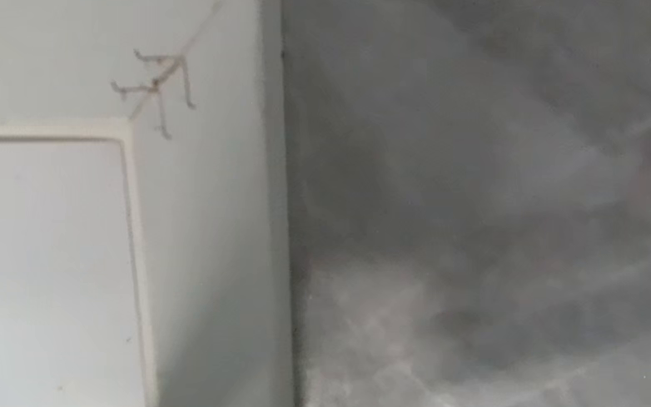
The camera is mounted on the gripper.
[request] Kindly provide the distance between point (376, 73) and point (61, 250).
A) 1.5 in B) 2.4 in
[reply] B)
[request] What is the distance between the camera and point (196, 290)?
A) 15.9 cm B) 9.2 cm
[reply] B)
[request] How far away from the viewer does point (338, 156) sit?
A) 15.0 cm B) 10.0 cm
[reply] B)
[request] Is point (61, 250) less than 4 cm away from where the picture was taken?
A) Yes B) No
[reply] B)
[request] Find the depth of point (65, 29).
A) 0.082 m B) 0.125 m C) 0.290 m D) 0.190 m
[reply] A)
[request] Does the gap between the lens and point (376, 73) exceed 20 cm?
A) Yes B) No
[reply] B)
